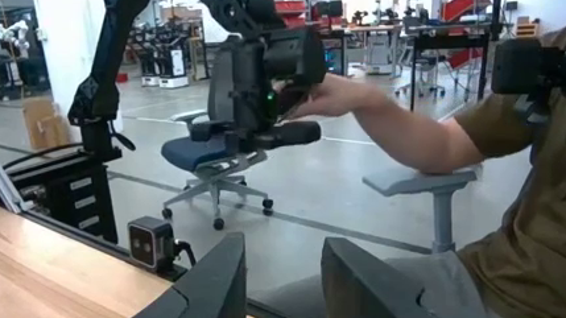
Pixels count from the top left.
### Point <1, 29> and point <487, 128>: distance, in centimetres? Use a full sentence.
The distance from point <1, 29> to point <487, 128> is 468.4 centimetres.

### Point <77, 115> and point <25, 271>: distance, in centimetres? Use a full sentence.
The distance from point <77, 115> to point <25, 271> is 45.3 centimetres.

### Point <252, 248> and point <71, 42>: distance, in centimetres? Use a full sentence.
The distance from point <252, 248> to point <71, 42> is 264.9 centimetres.

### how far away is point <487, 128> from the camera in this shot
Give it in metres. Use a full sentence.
Point <487, 128> lies at roughly 0.619 metres from the camera.

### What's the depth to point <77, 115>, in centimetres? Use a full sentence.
Point <77, 115> has a depth from the camera of 85.1 centimetres.

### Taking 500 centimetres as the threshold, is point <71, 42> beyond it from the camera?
No

